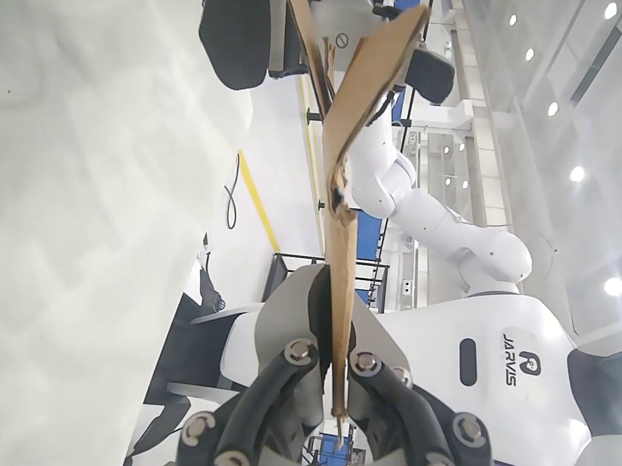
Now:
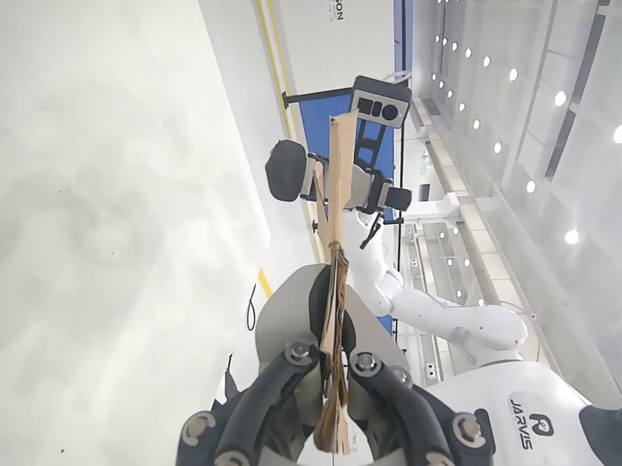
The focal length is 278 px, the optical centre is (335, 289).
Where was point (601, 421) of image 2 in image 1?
[584, 366]
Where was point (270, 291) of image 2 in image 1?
[252, 188]
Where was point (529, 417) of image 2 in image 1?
[519, 354]
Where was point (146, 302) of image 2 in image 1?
[73, 173]
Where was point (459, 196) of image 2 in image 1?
[475, 106]
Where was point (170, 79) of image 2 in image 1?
out of view
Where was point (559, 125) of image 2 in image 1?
[601, 43]
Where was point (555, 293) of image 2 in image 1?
[543, 229]
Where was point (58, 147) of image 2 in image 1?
out of view
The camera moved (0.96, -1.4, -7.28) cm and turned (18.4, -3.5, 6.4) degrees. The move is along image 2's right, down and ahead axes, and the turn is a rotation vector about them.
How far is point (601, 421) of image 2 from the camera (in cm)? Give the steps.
Same point in image 1: (584, 366)
Lens distortion: too large to triangulate
Estimated depth ≈ 40.8 cm
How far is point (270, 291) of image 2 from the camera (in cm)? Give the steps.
Same point in image 1: (252, 188)
Lens distortion: small
Corrected for the turn = (252, 188) rotated by (-18.4, 3.5, -6.4) degrees = (269, 290)
Disparity in x = 269 - 270 = -1 px, too small to triangulate
Estimated depth ≈ 224.2 cm
